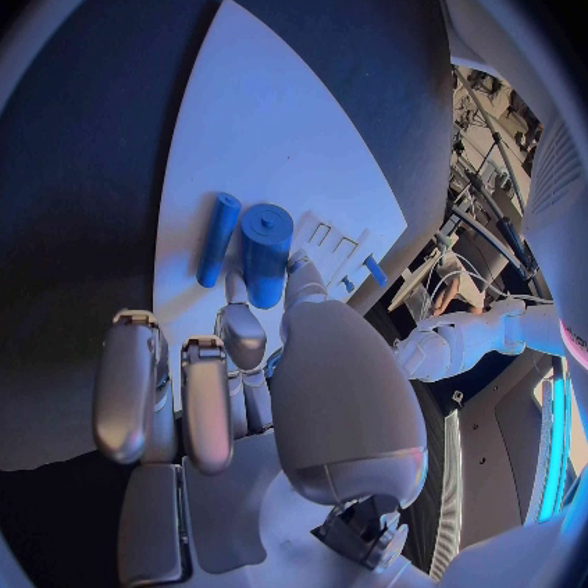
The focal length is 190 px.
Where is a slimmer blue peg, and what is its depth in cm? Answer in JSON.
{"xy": [220, 239], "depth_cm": 9.9}
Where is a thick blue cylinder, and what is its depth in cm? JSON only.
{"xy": [264, 253], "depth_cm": 11.1}
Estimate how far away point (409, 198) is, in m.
0.23
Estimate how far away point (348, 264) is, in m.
0.25
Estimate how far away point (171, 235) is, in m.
0.09
